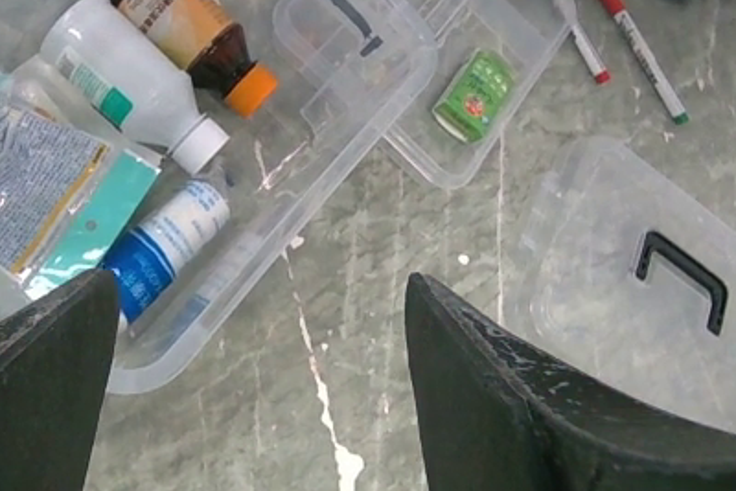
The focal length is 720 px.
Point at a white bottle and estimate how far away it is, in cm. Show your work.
Position in the image: (92, 45)
Edges: (63, 17), (210, 157)
Size in pixels = √((210 - 63)² + (157 - 17)²) = 203 px
True size ≈ 9.8 cm
Depth = focal length × true size / size in pixels = 720 × 9.8 / 203 = 34.8 cm
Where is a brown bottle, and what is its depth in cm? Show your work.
Position in the image: (183, 21)
Edges: (171, 59), (221, 7)
Size in pixels = √((221 - 171)² + (59 - 7)²) = 72 px
True size ≈ 3.9 cm
Depth = focal length × true size / size in pixels = 720 × 3.9 / 72 = 39.0 cm
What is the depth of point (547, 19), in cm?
54.0
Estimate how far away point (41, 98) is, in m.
0.358
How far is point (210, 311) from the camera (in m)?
0.256
